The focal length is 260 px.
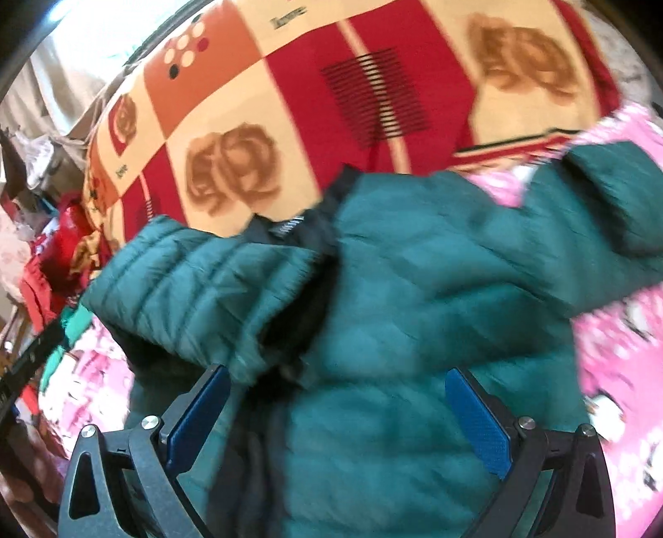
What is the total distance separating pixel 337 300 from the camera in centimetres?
22.2

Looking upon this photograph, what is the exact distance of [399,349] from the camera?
17.0 centimetres

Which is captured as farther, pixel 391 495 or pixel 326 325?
pixel 326 325

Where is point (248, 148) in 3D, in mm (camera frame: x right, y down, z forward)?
(-137, -203, 381)

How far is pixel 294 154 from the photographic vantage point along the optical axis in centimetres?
36.5

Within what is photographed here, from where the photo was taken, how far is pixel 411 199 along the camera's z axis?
0.237m

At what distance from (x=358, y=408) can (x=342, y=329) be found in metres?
0.067

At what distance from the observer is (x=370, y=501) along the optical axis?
0.103 metres

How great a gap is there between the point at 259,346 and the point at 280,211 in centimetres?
27.3

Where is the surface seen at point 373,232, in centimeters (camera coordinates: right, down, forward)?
(3.9, -3.4, 23.7)

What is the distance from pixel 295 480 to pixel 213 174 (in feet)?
1.525

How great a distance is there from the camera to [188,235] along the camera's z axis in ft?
0.836

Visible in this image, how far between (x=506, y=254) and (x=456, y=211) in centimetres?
6.4

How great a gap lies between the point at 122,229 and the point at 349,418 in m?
0.766

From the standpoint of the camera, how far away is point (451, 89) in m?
0.269

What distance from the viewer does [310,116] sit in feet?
1.111

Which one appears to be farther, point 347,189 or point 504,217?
point 347,189

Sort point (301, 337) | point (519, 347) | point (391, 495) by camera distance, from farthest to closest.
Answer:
1. point (301, 337)
2. point (519, 347)
3. point (391, 495)

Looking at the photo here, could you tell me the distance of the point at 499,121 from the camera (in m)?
0.264

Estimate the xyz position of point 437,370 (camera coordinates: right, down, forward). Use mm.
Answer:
(71, 67, 152)

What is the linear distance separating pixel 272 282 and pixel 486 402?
6.58 inches

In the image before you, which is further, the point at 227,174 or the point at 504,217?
the point at 227,174

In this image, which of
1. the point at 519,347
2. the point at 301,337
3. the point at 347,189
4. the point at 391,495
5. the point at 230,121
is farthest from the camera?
the point at 230,121
